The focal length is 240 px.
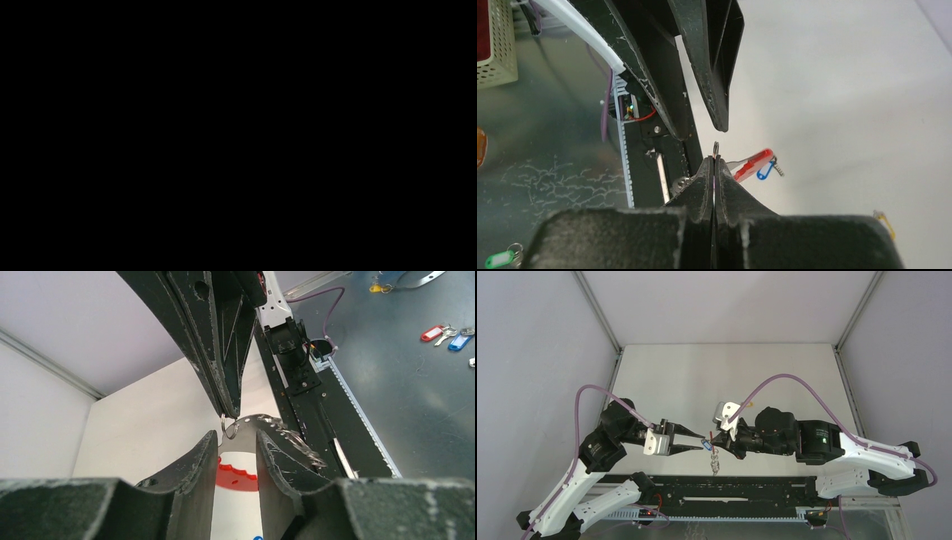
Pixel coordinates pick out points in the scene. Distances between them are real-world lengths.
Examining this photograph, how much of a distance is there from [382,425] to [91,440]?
88.3cm

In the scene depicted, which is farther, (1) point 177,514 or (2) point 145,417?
(2) point 145,417

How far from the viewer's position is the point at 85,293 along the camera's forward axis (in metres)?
0.70

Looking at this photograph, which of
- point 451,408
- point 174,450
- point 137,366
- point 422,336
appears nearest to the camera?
point 451,408

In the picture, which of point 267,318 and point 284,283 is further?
point 284,283

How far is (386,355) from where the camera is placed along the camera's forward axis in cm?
52.8

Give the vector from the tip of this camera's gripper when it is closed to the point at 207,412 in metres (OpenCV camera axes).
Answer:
(-0.086, -0.001, 0.523)

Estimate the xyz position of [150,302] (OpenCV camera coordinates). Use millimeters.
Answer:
(-47, -55, 128)

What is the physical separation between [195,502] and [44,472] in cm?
87.9

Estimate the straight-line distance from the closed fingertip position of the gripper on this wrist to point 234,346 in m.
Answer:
0.06

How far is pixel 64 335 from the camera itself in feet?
2.59

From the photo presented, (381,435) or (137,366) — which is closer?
(381,435)

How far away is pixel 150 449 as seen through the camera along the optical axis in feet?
2.27

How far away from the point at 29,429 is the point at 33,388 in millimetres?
144

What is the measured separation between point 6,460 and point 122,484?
2.861ft

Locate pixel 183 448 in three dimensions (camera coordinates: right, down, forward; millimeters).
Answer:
(-149, 114, 643)

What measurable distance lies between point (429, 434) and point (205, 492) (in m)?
0.47

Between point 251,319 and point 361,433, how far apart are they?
1.272ft

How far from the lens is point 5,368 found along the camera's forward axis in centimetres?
72.8

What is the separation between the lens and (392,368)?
0.51m

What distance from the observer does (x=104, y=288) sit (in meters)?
0.70

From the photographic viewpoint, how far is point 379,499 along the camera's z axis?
0.105ft

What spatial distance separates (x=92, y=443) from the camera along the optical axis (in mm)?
826

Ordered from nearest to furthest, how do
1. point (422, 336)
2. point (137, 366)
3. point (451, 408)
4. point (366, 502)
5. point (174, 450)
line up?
1. point (366, 502)
2. point (451, 408)
3. point (422, 336)
4. point (174, 450)
5. point (137, 366)

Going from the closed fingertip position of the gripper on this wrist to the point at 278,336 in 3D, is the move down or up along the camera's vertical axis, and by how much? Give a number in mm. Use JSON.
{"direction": "up", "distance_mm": 168}

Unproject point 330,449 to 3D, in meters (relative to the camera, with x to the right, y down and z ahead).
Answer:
(0.182, 0.085, 0.475)

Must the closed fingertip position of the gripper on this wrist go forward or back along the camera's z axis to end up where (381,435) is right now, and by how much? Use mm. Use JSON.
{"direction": "forward", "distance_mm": 299}
